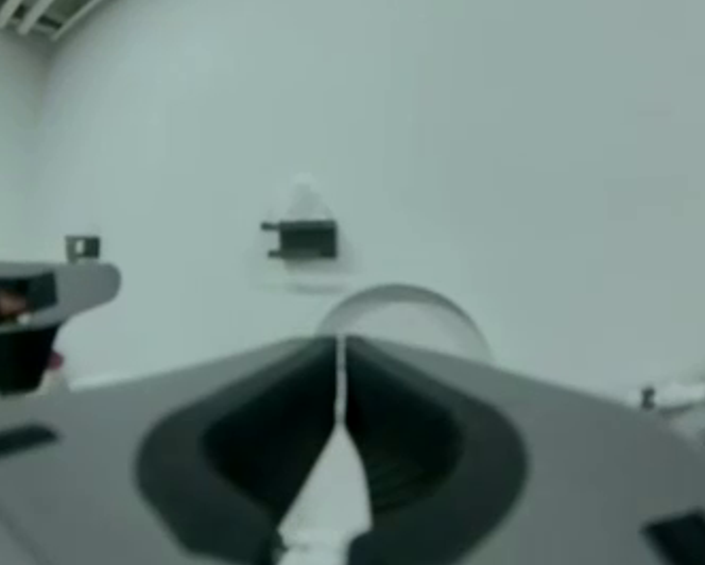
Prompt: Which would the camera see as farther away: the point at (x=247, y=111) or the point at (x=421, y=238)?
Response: I'd go with the point at (x=247, y=111).

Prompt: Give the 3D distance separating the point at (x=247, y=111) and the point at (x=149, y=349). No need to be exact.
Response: I get 95 cm.

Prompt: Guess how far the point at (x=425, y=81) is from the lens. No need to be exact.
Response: 67 cm, roughly.

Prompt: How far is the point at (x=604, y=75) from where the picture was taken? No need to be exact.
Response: Around 53 cm.

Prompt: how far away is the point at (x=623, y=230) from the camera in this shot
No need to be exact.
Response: Around 58 cm.

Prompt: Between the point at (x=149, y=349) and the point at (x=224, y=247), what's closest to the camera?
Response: Closer: the point at (x=224, y=247)

